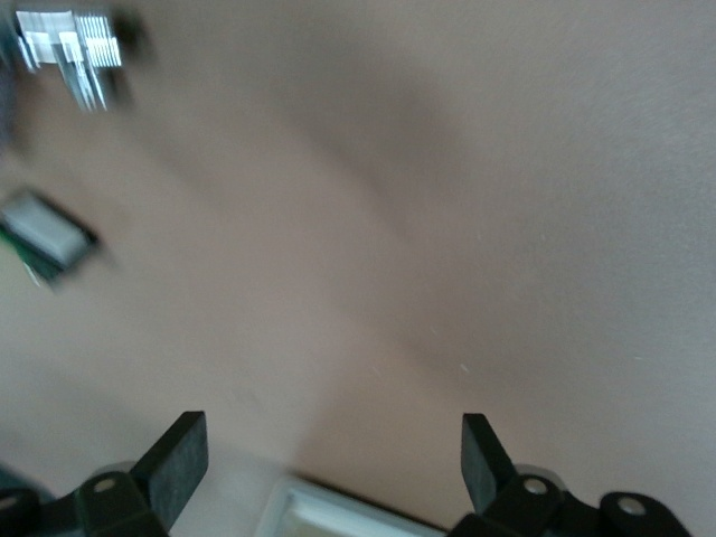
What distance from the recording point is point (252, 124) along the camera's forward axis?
208 mm

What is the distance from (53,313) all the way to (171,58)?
0.25 metres

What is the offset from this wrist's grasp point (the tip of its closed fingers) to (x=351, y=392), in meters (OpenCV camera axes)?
(0.003, 0.024, 0.150)

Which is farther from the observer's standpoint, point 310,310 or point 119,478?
point 310,310

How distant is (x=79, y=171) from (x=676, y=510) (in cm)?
45.7

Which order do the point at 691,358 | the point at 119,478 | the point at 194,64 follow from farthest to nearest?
the point at 691,358, the point at 194,64, the point at 119,478

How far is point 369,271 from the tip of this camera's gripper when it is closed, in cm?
10.3

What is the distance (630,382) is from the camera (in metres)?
0.25

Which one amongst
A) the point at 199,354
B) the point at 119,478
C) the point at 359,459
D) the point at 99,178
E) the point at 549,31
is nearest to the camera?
the point at 119,478

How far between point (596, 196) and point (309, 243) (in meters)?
0.14

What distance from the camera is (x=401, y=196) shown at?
21.2 centimetres

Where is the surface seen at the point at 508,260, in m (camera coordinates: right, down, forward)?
(0.074, -0.007, 0.219)

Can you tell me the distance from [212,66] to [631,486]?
37.4 cm

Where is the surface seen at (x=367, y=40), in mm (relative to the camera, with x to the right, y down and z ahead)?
(2, -94, 174)

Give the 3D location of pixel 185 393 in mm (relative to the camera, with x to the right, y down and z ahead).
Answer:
(-151, 103, 369)

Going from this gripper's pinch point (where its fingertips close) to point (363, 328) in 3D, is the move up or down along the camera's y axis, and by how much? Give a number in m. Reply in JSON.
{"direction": "up", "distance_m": 0.028}

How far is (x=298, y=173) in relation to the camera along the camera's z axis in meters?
0.22

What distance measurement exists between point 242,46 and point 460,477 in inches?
13.26

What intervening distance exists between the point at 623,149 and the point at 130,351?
0.36 metres

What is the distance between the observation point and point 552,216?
0.656ft

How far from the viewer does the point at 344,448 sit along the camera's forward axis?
0.36 meters

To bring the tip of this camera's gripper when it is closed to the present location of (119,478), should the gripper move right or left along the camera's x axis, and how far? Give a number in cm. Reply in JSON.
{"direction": "left", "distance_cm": 5.0}

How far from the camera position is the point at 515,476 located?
113mm

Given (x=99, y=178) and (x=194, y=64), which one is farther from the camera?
(x=99, y=178)

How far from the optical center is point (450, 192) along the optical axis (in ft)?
0.67

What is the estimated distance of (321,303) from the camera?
0.27m
